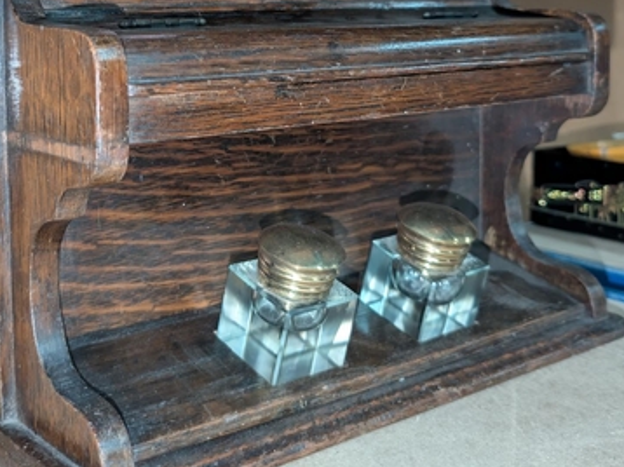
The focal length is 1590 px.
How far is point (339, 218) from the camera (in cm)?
71.3
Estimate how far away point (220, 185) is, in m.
0.667
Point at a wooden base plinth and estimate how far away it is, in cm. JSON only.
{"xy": [281, 431], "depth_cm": 59.7}
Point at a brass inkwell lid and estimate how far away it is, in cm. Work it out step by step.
Position in the image: (298, 263)
Opposite edges: (264, 232), (330, 290)
Apparent span = √((330 - 264)² + (290 - 232)²) = 88 px
Real span ≈ 3.4 cm
Depth = focal length · real span / apparent span = 1590 · 3.4 / 88 = 61.4 cm
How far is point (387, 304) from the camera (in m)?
0.693
